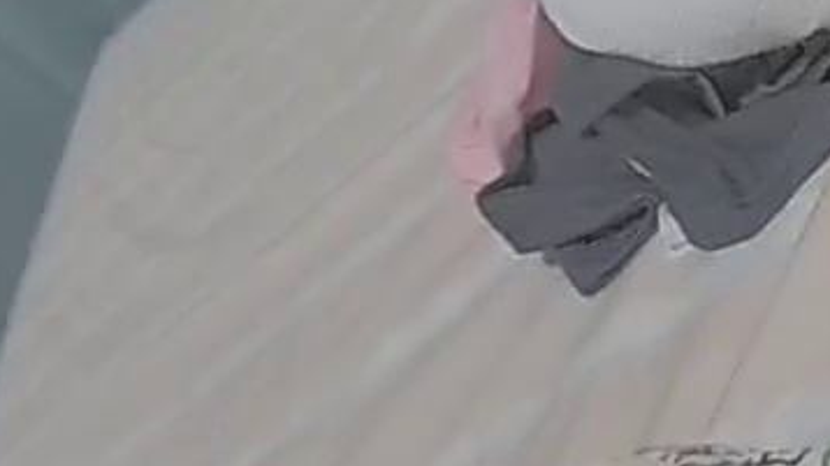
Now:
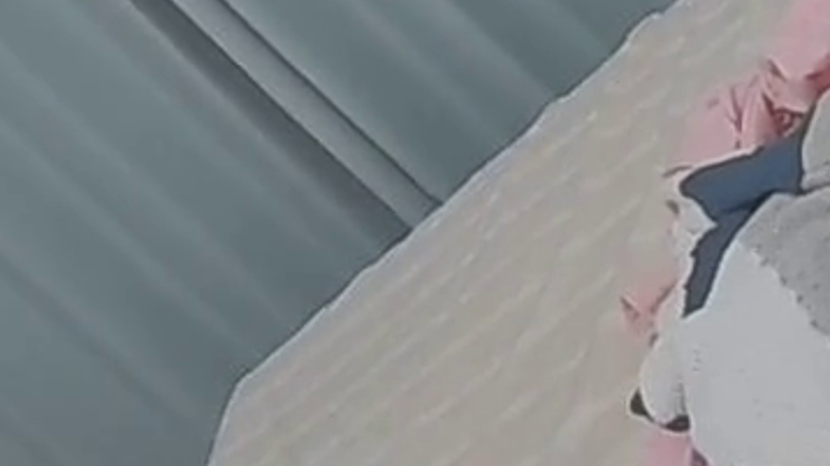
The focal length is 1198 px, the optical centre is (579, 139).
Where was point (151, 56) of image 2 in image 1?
out of view
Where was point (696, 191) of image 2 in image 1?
out of view
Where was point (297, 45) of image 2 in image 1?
out of view
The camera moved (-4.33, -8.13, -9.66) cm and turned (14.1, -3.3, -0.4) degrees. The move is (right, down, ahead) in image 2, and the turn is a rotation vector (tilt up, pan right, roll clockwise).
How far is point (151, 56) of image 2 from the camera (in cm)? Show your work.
In image 1: out of view, so can't triangulate
Estimated depth ≈ 147.2 cm
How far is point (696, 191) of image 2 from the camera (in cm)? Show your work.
In image 1: out of view, so can't triangulate
Estimated depth ≈ 61.2 cm
